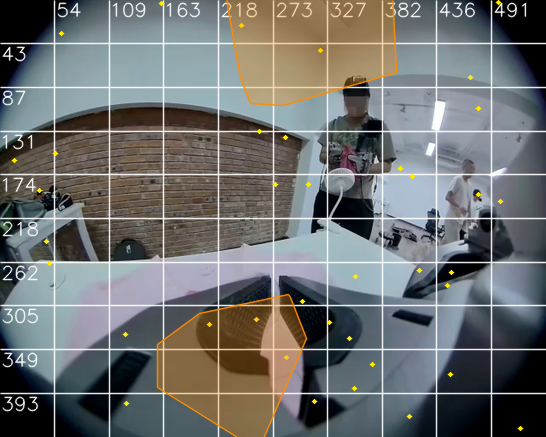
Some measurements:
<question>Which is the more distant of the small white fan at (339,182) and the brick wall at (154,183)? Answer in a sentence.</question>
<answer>Of the small white fan at (339,182) and the brick wall at (154,183), the more remote from the camera is the brick wall.</answer>
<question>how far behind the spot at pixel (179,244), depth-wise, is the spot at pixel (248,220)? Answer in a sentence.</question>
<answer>From the camera, the spot at pixel (248,220) is more distant than the spot at pixel (179,244) by 36.0 cm.</answer>
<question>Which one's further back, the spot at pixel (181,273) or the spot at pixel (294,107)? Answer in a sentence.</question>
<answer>In this photo, of the spot at pixel (181,273) and the spot at pixel (294,107), the more distant one is the spot at pixel (294,107).</answer>
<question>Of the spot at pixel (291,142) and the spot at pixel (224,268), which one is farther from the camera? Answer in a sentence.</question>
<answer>Checking the spot at pixel (224,268) against the spot at pixel (291,142), the farther from the camera turns out to be the spot at pixel (291,142).</answer>
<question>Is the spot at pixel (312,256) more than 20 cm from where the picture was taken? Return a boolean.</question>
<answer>true</answer>
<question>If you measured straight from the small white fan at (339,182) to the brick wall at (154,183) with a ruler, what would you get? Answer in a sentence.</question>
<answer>The Euclidean distance from the small white fan at (339,182) to the brick wall at (154,183) measures 128.4 cm.</answer>
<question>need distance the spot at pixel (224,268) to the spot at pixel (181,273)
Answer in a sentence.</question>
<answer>Taking depth into account, the spot at pixel (224,268) and the spot at pixel (181,273) are 9.0 cm apart.</answer>
